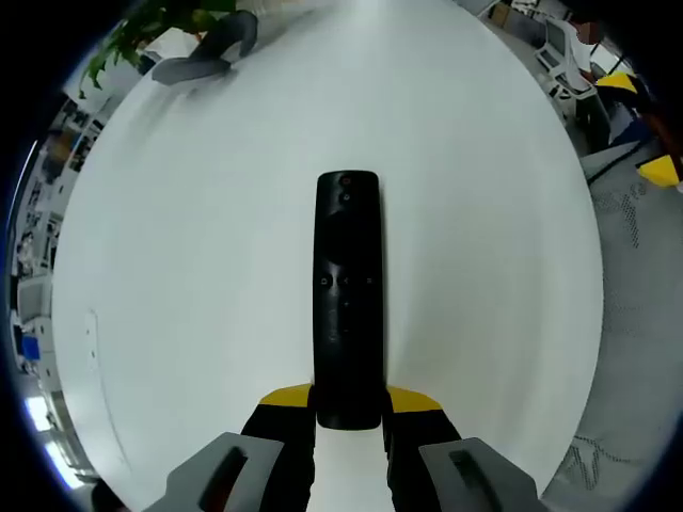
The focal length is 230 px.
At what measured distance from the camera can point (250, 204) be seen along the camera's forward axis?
0.142 metres

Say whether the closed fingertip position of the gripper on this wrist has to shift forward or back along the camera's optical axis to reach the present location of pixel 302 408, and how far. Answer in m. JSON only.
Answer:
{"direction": "back", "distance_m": 0.044}

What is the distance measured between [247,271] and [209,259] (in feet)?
0.115

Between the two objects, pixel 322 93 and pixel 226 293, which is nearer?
pixel 226 293

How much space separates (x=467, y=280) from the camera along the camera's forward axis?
0.128 m

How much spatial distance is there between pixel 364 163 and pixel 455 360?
0.464 feet

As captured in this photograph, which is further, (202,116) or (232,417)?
(202,116)

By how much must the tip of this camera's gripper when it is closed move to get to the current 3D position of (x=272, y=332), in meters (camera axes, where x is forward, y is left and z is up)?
(0.006, 0.047, 0.013)

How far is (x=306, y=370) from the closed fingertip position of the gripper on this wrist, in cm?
2.7

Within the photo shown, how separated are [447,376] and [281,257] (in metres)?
0.128

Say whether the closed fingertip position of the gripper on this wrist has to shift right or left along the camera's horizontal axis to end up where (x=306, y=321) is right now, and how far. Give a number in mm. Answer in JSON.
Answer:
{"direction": "left", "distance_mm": 25}

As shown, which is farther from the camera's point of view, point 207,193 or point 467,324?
point 207,193

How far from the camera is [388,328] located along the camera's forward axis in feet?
0.418

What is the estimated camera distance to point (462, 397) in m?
0.118

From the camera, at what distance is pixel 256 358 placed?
0.128m

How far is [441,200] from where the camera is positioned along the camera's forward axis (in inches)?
5.35

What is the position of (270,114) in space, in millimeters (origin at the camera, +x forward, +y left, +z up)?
(155, 73, 140)

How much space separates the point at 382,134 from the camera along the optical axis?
0.475ft

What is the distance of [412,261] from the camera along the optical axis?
132 millimetres

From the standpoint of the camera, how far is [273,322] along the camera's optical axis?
131 mm

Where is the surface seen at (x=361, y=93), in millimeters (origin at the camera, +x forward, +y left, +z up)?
(153, -7, 158)

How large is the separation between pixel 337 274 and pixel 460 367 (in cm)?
9.6

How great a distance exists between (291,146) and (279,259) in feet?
0.288

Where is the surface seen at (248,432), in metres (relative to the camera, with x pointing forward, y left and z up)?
(0.060, 0.038, -0.058)

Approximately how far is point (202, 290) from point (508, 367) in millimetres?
223
